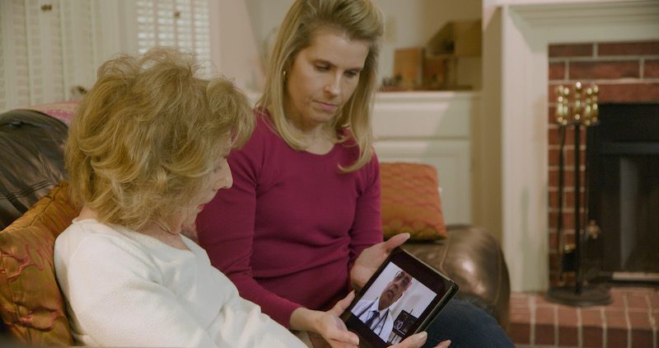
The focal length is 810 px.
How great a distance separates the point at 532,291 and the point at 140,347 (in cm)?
255

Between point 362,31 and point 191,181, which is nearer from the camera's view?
point 191,181

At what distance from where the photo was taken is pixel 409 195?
8.41ft

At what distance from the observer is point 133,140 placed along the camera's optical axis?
3.34 ft

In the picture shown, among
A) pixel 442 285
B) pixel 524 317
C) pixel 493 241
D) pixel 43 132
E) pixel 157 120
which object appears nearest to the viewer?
pixel 157 120

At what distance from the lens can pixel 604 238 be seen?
3105mm

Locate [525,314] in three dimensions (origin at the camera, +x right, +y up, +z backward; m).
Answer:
(0.72, -0.52, -2.97)

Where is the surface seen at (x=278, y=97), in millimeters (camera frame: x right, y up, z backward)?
(-102, 151, -1600)

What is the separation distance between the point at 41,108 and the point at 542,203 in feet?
6.96

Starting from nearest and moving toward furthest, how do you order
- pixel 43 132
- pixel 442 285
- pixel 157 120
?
pixel 157 120
pixel 442 285
pixel 43 132

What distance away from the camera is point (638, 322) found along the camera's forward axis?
2.83m

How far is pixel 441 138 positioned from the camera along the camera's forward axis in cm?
347

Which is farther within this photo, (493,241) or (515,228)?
(515,228)

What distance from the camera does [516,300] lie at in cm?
316

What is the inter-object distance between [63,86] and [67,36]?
15 centimetres

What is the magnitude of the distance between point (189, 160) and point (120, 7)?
1746 mm

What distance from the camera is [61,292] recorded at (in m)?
1.06

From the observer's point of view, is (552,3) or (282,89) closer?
(282,89)

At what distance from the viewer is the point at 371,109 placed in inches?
69.5

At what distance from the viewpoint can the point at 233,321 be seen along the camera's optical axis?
1.16m

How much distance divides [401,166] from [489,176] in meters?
0.87

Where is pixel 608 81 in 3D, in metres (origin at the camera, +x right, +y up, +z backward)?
(1.08, 0.36, -3.14)
